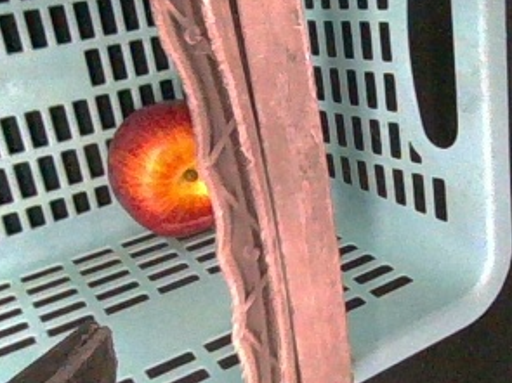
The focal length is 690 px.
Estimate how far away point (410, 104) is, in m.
0.379
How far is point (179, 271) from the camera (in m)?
0.403
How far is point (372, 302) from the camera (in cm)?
36.3
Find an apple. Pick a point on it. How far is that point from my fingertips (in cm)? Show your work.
Where the fingertips would meet: at (400, 322), depth ≈ 10.2 cm
Apple: at (158, 186), depth ≈ 39.6 cm
Ahead = object depth − fingertip depth = 39.6 − 10.2 = 29.4 cm
Right of the fingertips ≈ -10.8 cm
Down from the fingertips ≈ -2.5 cm
Distance = √(ahead² + right² + down²) = √(29.4² + (-10.8)² + (-2.5)²) = 31.4 cm
